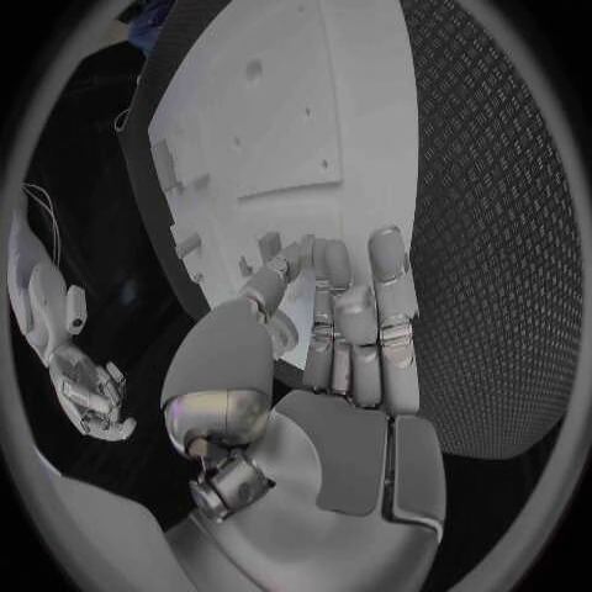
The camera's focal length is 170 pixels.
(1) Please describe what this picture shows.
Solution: A grey robotic hand reaches towards a pale board bearing small raised pieces, with a second robotic hand at the left and a dark textured surface at the right.
(2) Can you tell how far the spot at pixel x=411, y=220 is from the camera? (in cm)
Solution: 9.3 cm
(3) Which is the more faraway one, the spot at pixel x=242, y=222 or the spot at pixel x=217, y=254?
Solution: the spot at pixel x=217, y=254
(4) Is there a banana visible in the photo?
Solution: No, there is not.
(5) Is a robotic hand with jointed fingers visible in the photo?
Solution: Yes, it is.
(6) Which is nearer in depth, the board at x=285, y=111 or the spot at pixel x=302, y=196?
Solution: the board at x=285, y=111
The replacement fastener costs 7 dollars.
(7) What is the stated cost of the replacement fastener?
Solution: The replacement fastener costs 7 dollars.
